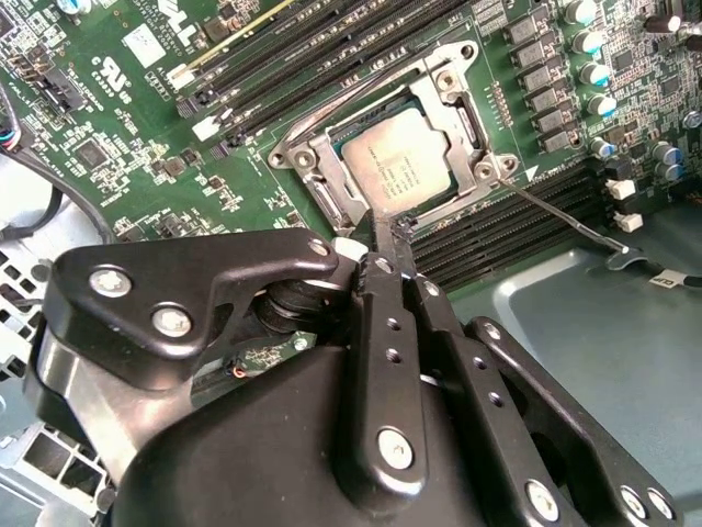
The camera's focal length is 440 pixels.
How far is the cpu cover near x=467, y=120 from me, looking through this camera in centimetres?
Close to 19.1 cm.
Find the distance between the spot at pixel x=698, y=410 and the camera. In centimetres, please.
15.3 cm.
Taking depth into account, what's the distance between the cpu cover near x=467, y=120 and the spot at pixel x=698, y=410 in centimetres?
About 14.1 cm, straight-line.
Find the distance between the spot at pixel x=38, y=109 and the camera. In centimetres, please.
18.8 cm or so.
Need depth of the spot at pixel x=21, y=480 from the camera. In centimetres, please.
It's about 19.6 cm away.
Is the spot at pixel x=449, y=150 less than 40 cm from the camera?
Yes.
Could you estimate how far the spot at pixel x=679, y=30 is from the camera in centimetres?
Looks like 17.7 cm.
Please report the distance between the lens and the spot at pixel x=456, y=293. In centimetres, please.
About 24.6 cm.
